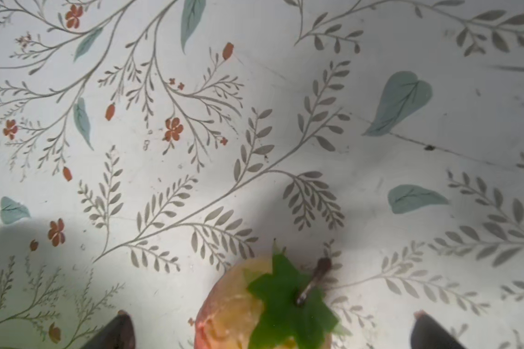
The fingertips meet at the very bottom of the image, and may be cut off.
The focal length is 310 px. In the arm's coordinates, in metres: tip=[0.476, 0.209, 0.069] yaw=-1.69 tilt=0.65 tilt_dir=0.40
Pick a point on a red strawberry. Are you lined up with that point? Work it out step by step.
Red strawberry: at (263, 346)
Going straight down, the gripper lands at: (286, 313)
Error right in the image ≈ -0.006 m
Error up in the image ≈ -0.010 m
Image right, in the arm's axes = (cos(yaw), sin(yaw)) = (cos(-1.69), sin(-1.69)) = (-0.119, -0.993)
Image up, in the arm's axes = (-sin(yaw), cos(yaw)) = (0.993, -0.119)
Move = error right * image right + error up * image up = -0.006 * (-0.119, -0.993) + (-0.010) * (0.993, -0.119) = (-0.009, 0.007) m
Target = tip + move = (0.476, 0.209) + (-0.009, 0.007) = (0.467, 0.216) m
Length of the move = sqrt((-0.009)^2 + 0.007^2) = 0.011 m
Lined up (within 0.02 m)? 0.011 < 0.02, so yes
